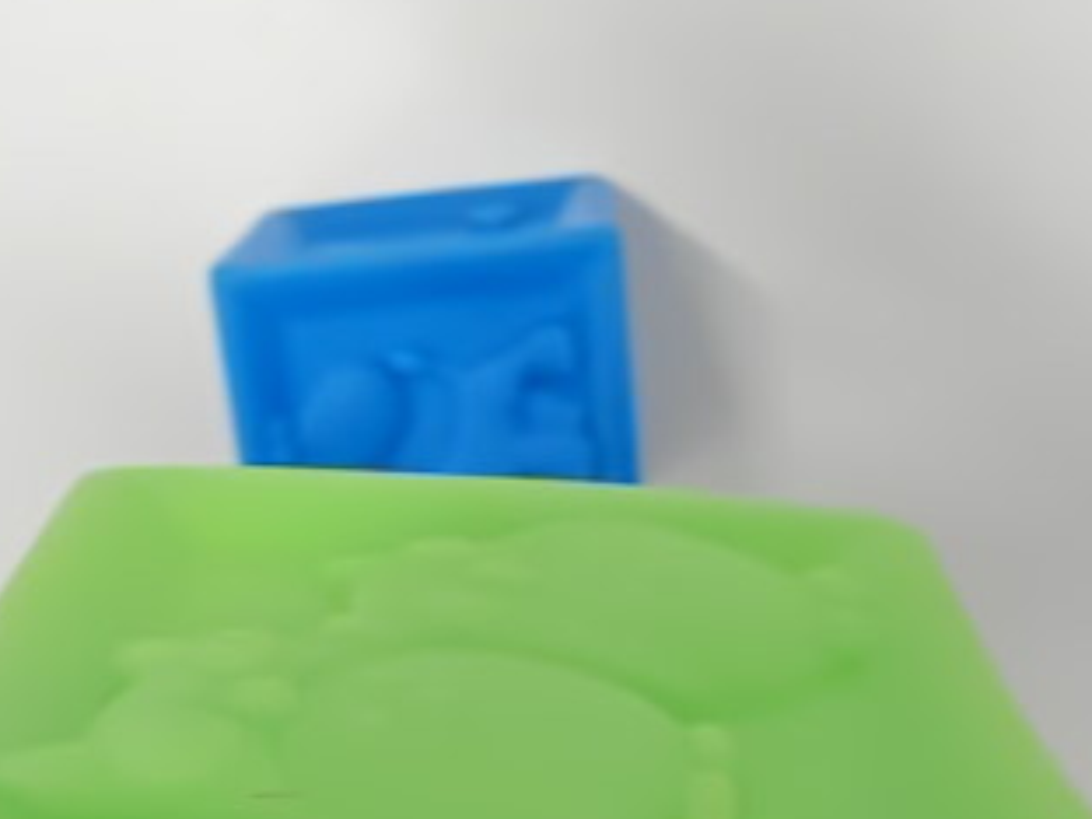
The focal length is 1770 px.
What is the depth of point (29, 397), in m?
0.289
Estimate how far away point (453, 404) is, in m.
0.240
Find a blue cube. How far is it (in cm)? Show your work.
Pixel: (411, 330)
Endpoints: (224, 348), (623, 327)
Span in pixels = sqrt((623 - 224)**2 + (348 - 327)**2) = 400 px
Real span ~ 5.3 cm
Distance = focal length * real span / span in pixels = 1770 * 5.3 / 400 = 23.5 cm
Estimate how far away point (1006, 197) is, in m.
0.279
